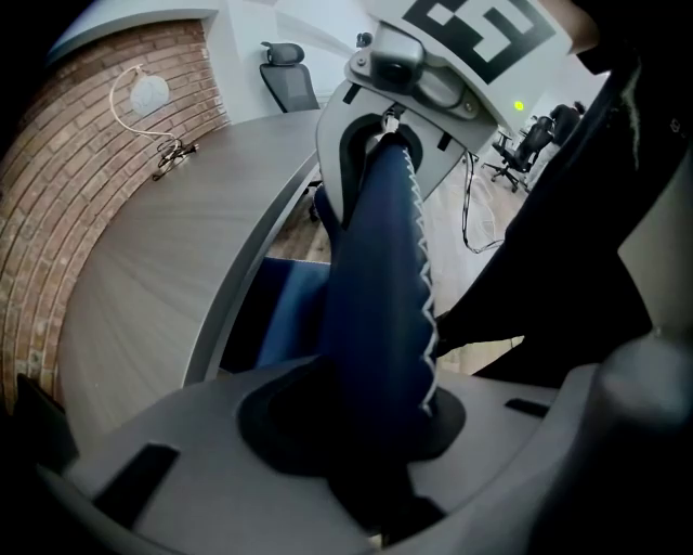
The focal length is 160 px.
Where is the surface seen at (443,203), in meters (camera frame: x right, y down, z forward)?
(0.864, -0.652, 1.251)

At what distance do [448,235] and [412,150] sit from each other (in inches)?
48.37

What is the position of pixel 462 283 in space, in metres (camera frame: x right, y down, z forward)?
(0.730, 0.042, 0.893)

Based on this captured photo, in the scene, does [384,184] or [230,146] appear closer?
[384,184]

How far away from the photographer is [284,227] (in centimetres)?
112.2

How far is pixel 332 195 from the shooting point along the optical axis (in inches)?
4.99

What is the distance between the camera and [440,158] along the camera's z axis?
9.0 cm

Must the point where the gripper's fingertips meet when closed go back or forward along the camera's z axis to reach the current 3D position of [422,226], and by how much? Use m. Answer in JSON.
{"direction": "back", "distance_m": 0.023}

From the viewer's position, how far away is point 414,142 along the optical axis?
0.089m

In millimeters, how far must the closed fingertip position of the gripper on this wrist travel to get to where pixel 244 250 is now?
130

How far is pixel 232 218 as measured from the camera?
154 mm

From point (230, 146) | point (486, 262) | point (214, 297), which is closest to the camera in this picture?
point (214, 297)

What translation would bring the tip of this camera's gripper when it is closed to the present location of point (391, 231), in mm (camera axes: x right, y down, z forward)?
(18, -79, -22)

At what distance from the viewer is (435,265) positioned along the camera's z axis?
3.141 feet

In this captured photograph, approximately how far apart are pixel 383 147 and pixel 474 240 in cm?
136.6

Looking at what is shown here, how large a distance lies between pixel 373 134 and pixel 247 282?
181mm

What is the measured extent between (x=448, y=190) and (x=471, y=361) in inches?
59.81

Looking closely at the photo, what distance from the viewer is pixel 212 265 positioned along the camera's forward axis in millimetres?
125

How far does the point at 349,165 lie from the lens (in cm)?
10.9

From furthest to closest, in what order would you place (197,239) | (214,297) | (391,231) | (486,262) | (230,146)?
1. (486,262)
2. (230,146)
3. (197,239)
4. (214,297)
5. (391,231)

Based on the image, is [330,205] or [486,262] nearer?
[330,205]

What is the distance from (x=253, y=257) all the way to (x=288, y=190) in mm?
99

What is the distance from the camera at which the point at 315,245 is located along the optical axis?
1036mm

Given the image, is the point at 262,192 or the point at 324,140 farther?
the point at 262,192

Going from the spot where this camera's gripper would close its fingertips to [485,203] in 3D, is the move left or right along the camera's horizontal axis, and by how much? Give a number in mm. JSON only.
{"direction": "right", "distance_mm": 1415}

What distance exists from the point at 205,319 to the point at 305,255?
3.044 ft

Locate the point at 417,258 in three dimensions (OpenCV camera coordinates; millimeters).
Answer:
(35, -9, 76)
